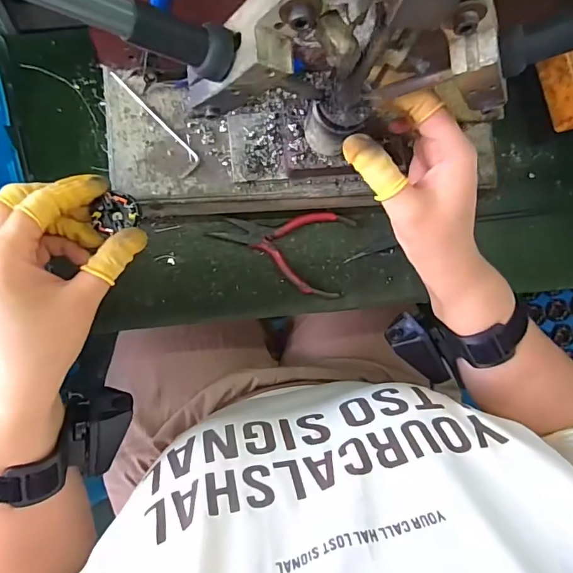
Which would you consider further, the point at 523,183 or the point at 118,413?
the point at 523,183

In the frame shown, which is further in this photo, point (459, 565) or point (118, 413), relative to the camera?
point (118, 413)

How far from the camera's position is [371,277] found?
38.6 cm

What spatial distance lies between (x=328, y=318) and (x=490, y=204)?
232 mm

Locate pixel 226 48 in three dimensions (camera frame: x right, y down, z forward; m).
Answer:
(-0.027, -0.107, 0.198)

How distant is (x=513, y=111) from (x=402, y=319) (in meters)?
0.226

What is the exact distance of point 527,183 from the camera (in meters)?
0.410

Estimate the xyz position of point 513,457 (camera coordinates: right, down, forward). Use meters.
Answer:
(0.137, 0.103, 0.266)

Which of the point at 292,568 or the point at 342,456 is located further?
the point at 342,456

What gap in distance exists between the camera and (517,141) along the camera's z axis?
16.12 inches

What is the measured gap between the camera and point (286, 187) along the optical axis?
0.330m

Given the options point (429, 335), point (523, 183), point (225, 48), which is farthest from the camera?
point (523, 183)

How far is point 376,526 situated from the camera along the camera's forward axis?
24.1 cm

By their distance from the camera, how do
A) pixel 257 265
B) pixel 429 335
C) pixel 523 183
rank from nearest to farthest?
1. pixel 429 335
2. pixel 257 265
3. pixel 523 183

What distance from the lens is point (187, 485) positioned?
0.909 feet

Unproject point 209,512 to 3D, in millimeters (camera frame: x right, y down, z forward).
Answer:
(-44, 131, 255)

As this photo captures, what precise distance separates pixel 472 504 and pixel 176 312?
248mm

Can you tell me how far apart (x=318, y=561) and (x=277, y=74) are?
0.239 meters

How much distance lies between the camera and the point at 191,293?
367 mm

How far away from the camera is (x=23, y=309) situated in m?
0.242

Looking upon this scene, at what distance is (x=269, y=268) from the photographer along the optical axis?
1.227 feet

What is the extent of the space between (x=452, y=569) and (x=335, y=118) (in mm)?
243

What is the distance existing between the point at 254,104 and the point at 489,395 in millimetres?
296
